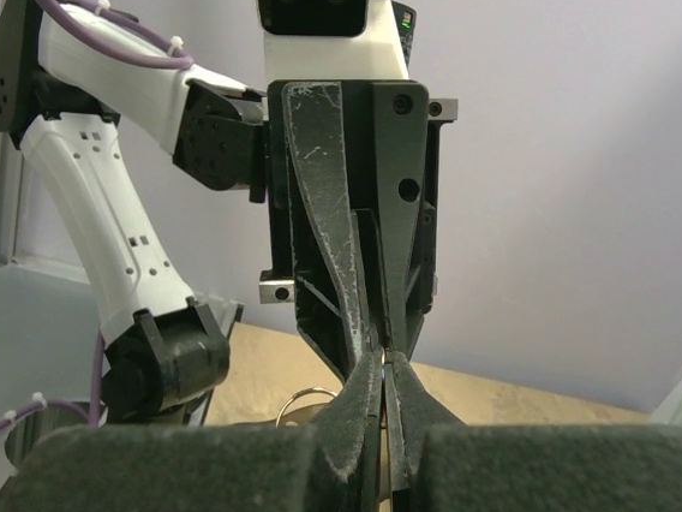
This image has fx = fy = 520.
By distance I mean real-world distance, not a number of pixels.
As the crow flies, the point at (261, 346) to the point at (394, 393) is 62.1 cm.
The distance from the camera to the point at (23, 206) is 68.9 cm.
The camera is separated from the point at (261, 346) by 70.5 cm.
The point at (584, 79) lies at roughly 64.4 cm from the camera.
The vector from the point at (23, 206) to the point at (461, 379) has a length of 63.2 cm.
Of the point at (394, 393) and the point at (518, 316), the one nearer the lens is the point at (394, 393).
